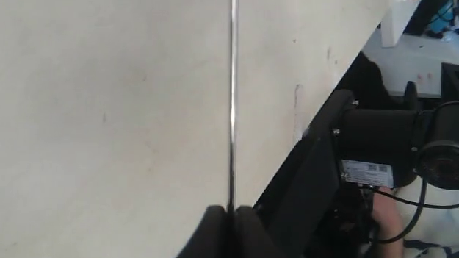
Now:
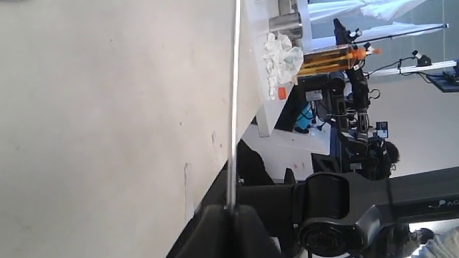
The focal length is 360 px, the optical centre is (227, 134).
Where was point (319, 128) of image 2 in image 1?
[458, 31]
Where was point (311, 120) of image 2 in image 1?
[449, 22]
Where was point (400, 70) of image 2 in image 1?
out of view
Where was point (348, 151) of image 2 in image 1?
out of view
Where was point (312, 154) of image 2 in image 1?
[443, 65]
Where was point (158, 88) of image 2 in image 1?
[272, 3]
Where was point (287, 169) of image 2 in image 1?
[409, 82]
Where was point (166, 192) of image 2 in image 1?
[276, 115]
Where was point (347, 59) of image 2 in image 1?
out of view
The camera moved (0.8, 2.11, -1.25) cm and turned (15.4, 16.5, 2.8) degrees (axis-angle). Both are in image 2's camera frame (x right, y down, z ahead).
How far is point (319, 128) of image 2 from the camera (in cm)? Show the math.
Same point in image 1: (458, 31)
Lens distortion: small
Without the rotation = (458, 31) rotated by (-15.4, -16.5, -2.8) degrees = (323, 130)
Disparity in x = 323 - 319 = 4 px, too small to triangulate
Depth ~ 161.8 cm
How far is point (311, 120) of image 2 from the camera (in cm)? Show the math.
Same point in image 1: (449, 22)
Lens distortion: small
Without the rotation = (449, 22) rotated by (-15.4, -16.5, -2.8) degrees = (316, 123)
Disparity in x = 316 - 311 = 5 px, too small to triangulate
Depth ~ 156.0 cm
